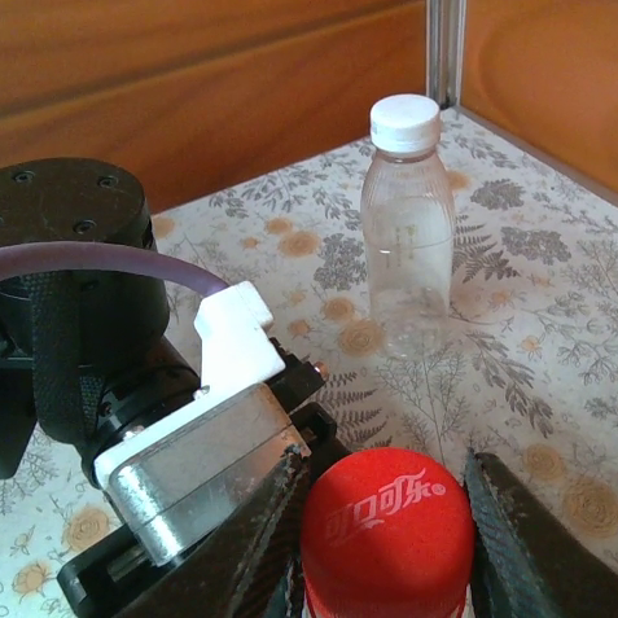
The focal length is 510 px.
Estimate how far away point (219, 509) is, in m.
0.115
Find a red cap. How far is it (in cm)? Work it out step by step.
Position in the image: (386, 547)
Opposite edges: (302, 533), (473, 533)
Size in the image = 473 - 302 = 171 px
Actual size: about 2.8 cm
Distance from the camera = focal length * actual size / size in the image = 510 * 2.8 / 171 = 8.4 cm
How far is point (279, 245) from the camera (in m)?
0.528
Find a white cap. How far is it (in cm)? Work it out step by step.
Position in the image: (404, 122)
Opposite edges: (371, 125), (439, 125)
Size in the image = 439 - 371 = 68 px
Actual size: about 3.8 cm
Distance from the camera = focal length * actual size / size in the image = 510 * 3.8 / 68 = 28.5 cm
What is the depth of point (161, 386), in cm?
19.1
